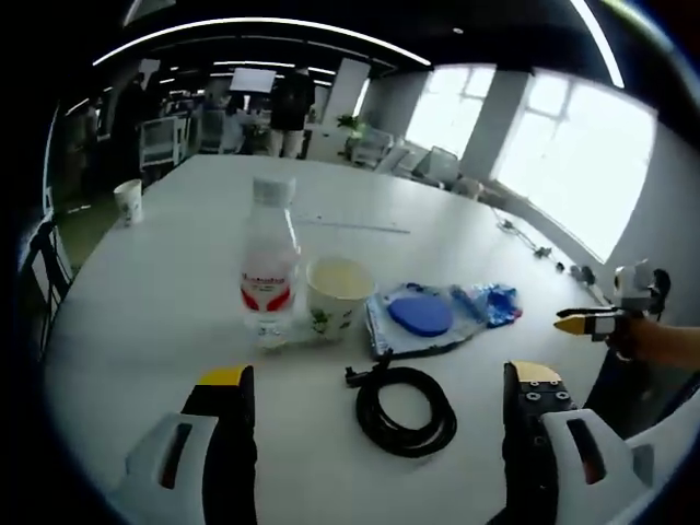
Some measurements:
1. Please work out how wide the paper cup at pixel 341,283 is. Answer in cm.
5.8 centimetres, roughly.
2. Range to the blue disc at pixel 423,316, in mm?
Close to 328 millimetres.
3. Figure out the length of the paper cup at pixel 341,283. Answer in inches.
Roughly 3.5 inches at its longest.
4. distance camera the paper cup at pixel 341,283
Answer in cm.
Around 26.7 centimetres.
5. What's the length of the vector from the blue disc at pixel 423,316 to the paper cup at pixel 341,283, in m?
approx 0.136 metres
